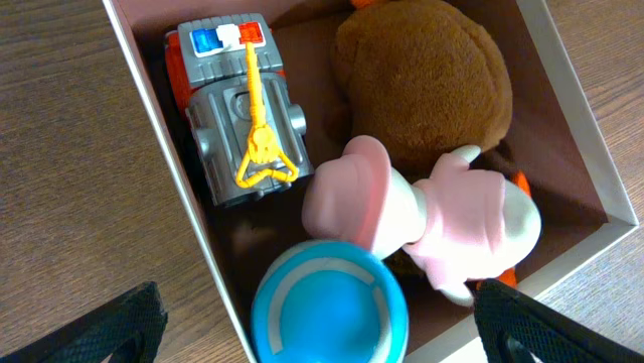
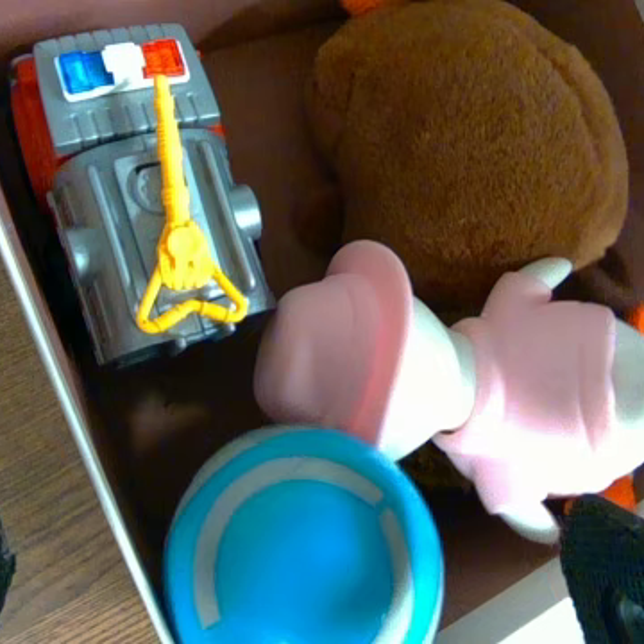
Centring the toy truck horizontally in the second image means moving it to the right.
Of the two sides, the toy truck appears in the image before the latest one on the left.
